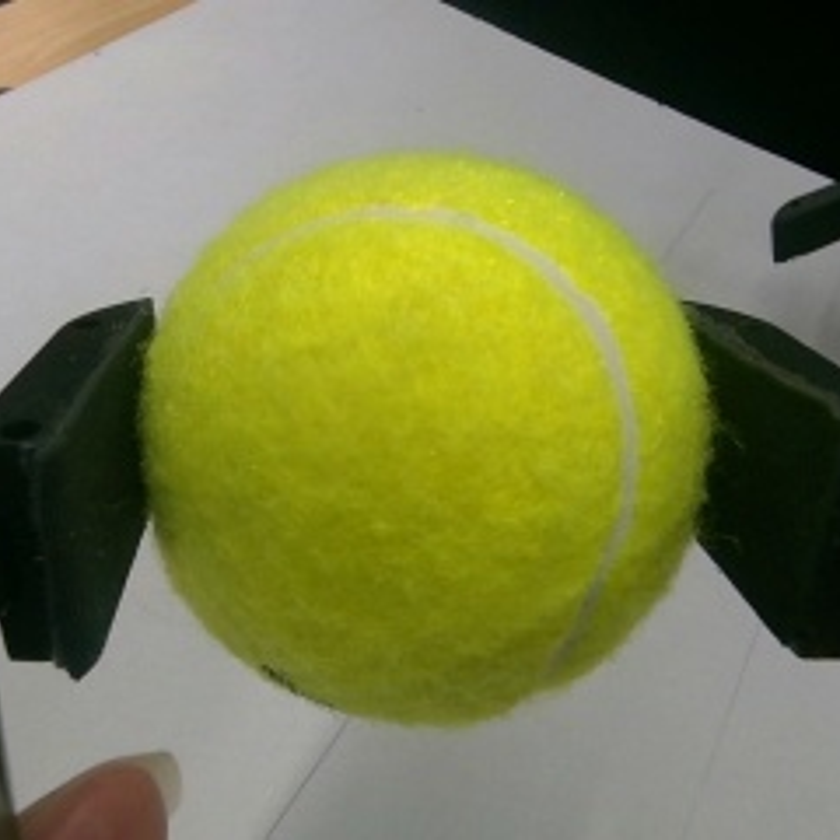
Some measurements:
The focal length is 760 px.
Query: Can you tell whether the tennis ball is broader than 2.9 centimetres? Answer yes or no.
Result: Yes.
Query: Estimate the camera's range to the tennis ball. (in centimeters) Digits only.
Result: 7.4
